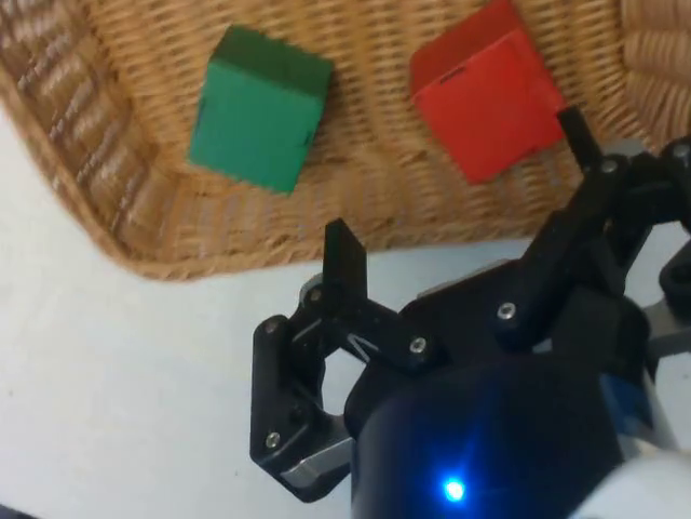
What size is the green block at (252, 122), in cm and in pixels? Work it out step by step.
True span ≈ 6.6 cm
Opposite edges: (233, 177), (282, 41)
Span in pixels = √((282 - 233)² + (177 - 41)²) = 145 px
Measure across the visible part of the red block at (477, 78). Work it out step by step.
True span ≈ 6.5 cm
Opposite edges: (450, 30), (522, 158)
Span in pixels = √((522 - 450)² + (158 - 30)²) = 147 px
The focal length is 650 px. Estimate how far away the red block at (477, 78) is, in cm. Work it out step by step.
Distance = focal length × true span / span in pixels = 650 × 6.5 / 147 = 28.7 cm
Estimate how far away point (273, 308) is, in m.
0.426
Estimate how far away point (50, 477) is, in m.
0.569
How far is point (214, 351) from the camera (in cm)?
45.5
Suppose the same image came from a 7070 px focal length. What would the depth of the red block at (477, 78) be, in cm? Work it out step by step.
Distance = focal length × true span / span in pixels = 7070 × 6.5 / 147 = 312.6 cm
